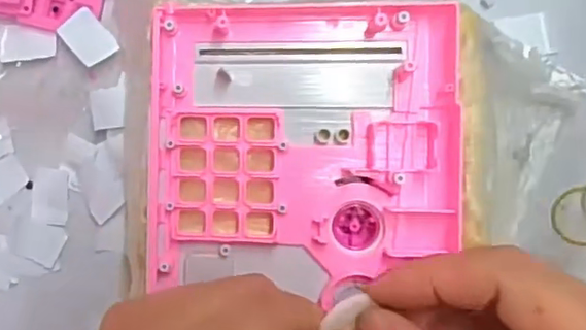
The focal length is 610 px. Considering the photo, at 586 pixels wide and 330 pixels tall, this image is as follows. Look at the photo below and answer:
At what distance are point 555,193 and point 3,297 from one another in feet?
0.920

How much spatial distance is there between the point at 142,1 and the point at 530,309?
0.203m

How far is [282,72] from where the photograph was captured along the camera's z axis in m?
0.283

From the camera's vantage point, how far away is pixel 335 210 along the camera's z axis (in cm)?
28.5

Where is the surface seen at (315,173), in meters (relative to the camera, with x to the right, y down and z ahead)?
(0.008, 0.004, 0.283)

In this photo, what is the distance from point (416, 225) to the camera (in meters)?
0.287

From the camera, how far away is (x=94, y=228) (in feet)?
0.990

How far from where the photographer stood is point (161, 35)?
0.875 ft

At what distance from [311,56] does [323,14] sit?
1.9cm

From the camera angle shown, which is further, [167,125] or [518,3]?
[518,3]

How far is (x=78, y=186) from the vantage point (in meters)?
0.301

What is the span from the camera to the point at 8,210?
30.0 cm

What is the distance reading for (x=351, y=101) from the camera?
285 millimetres

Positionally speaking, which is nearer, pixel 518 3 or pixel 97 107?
pixel 97 107

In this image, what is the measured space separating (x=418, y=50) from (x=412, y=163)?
50 mm

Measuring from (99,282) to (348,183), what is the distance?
13.6 cm

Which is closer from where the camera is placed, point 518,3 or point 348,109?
point 348,109

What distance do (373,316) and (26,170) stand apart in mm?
193

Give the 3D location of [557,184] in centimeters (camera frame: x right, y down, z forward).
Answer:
(12.2, 0.9, 32.2)

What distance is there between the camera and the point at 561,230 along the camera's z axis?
32.1 cm

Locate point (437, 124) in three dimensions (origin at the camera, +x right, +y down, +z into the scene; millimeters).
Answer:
(60, -18, 282)
